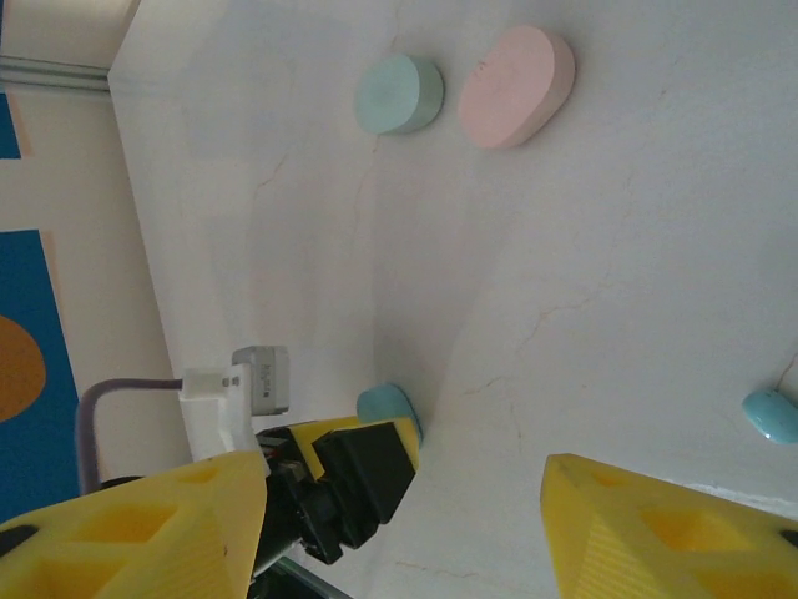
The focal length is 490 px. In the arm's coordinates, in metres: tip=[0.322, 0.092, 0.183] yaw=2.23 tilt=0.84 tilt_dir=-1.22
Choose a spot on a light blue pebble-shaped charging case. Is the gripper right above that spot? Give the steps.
Light blue pebble-shaped charging case: pixel (400, 92)
Where the gripper would land: (695, 314)
Offset right in the image ≈ -0.155 m
Offset up in the image ≈ 0.102 m
Image right, in the arm's axes = (cos(yaw), sin(yaw)) = (cos(2.23), sin(2.23)) = (-0.612, 0.790)
Image up, in the arm's axes = (-sin(yaw), cos(yaw)) = (-0.790, -0.612)
Move = offset right · image right + offset up · image up = -0.155 · (-0.612, 0.790) + 0.102 · (-0.790, -0.612) = (0.014, -0.185) m
Target = tip + move = (0.322, 0.092) + (0.014, -0.185) = (0.336, -0.093) m
Distance to move = √(0.014² + (-0.185)²) = 0.186 m
Lined up (within 0.02 m)? 0.186 ≥ 0.02, so no
